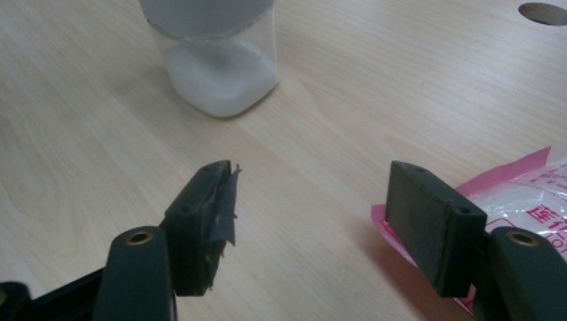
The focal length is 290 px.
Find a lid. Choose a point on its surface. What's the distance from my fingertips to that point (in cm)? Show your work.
Where the fingertips would meet: at (306, 177), depth ≈ 11.2 cm
Lid: at (186, 18), depth ≈ 15.8 cm
Ahead = object depth − fingertip depth = 15.8 − 11.2 = 4.6 cm
Right of the fingertips ≈ -6.1 cm
Down from the fingertips ≈ -8.4 cm
Distance = √(ahead² + right² + down²) = √(4.6² + (-6.1)² + (-8.4)²) = 11.4 cm
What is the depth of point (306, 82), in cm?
24.5
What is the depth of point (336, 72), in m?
0.251
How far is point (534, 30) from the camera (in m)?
0.285
